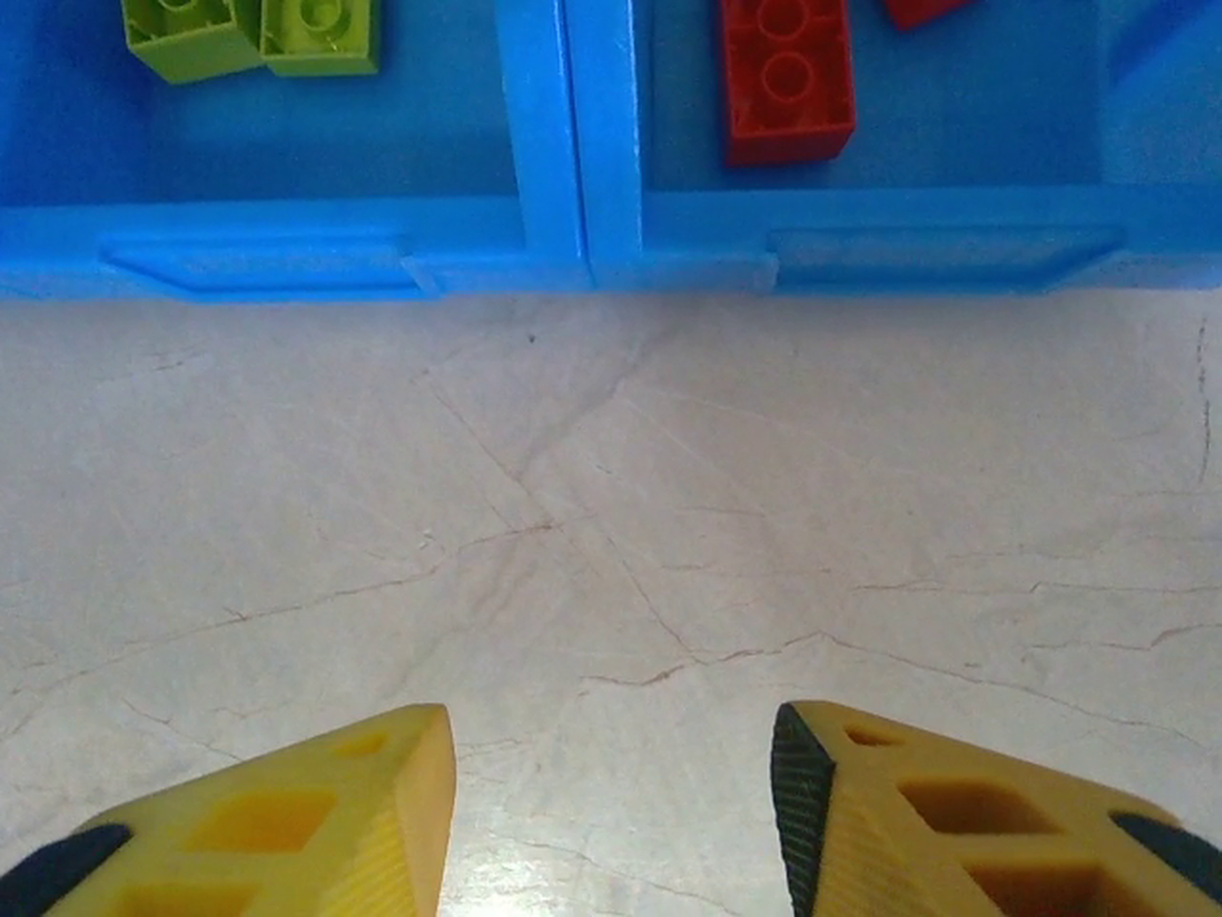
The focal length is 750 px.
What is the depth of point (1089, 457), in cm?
20.7
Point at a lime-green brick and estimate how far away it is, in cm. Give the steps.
Position in the image: (193, 39)
Edge pixels: (128, 42), (256, 42)
Span in pixels = 256 - 128 = 128 px
Physical span ~ 3.4 cm
Distance from the camera = focal length * physical span / span in pixels = 750 * 3.4 / 128 = 19.9 cm
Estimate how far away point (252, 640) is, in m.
0.223
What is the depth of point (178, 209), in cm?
17.0
